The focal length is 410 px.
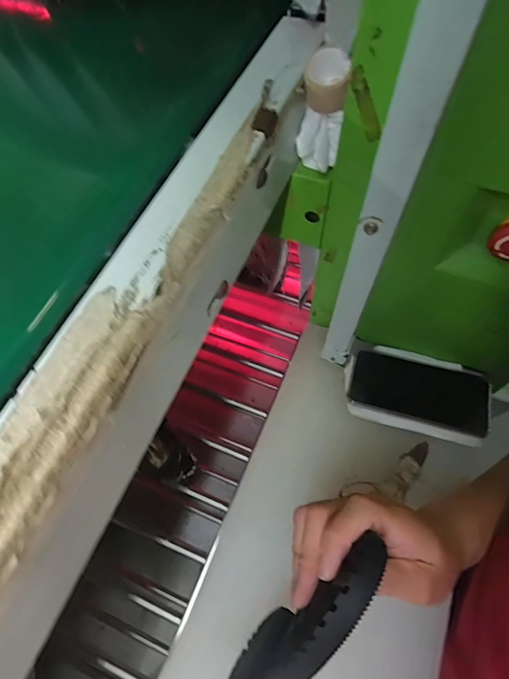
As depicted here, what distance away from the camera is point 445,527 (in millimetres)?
348

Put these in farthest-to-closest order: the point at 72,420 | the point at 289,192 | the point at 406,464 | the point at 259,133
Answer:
the point at 406,464
the point at 289,192
the point at 259,133
the point at 72,420

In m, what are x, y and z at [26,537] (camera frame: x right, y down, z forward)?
(-0.089, 0.078, 0.160)

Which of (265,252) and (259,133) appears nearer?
(259,133)

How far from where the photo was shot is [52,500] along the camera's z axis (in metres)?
0.17

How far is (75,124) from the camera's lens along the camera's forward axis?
0.46m

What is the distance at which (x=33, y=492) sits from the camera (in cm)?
16.4

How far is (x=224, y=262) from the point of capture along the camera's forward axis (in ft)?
1.36

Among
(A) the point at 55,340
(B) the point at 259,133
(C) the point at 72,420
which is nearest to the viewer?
(C) the point at 72,420

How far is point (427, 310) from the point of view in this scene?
489mm

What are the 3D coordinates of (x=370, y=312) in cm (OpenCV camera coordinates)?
(15.4, -3.5, 54.2)

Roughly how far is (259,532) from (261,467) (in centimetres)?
7.9

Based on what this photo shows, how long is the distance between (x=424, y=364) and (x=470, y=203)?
236mm

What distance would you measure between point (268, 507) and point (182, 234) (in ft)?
1.33

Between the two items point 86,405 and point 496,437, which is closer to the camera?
point 86,405

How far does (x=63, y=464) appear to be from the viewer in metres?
0.17

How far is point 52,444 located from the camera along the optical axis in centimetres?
17.2

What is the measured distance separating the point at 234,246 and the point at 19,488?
0.961ft

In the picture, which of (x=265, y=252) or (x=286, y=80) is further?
(x=265, y=252)

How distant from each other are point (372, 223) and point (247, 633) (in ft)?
1.53

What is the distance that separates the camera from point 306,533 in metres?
0.30

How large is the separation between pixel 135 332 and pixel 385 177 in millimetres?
346

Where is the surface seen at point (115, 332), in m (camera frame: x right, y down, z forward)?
(-0.067, -0.003, 0.196)
